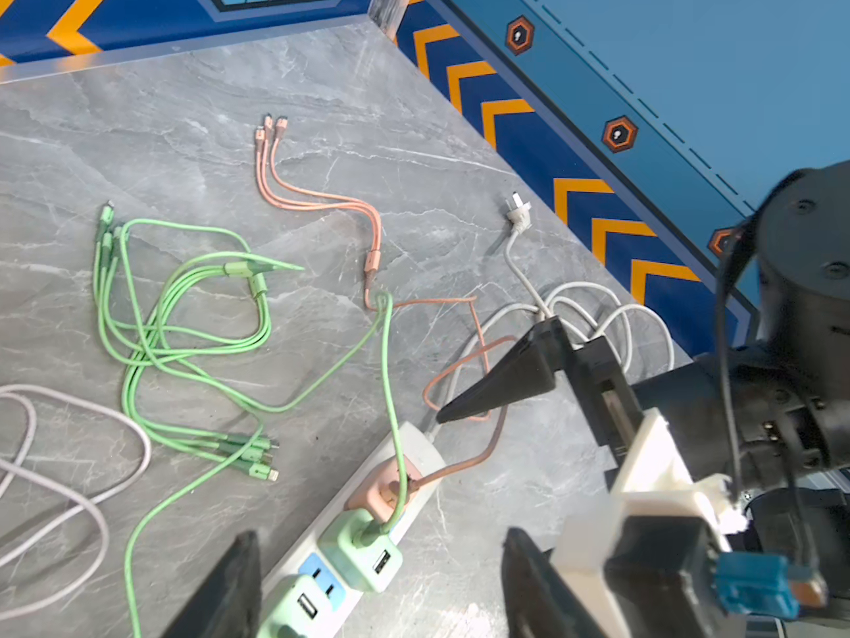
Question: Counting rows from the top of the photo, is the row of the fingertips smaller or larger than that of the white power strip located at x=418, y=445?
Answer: larger

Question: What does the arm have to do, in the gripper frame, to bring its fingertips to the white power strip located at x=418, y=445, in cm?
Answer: 3.2 right, 16.9 down, 20.9 forward

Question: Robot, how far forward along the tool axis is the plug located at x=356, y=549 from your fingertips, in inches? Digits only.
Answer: 4.3

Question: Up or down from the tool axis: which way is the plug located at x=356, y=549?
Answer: down

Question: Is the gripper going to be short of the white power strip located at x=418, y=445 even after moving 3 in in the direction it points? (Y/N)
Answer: Y

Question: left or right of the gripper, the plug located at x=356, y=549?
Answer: left

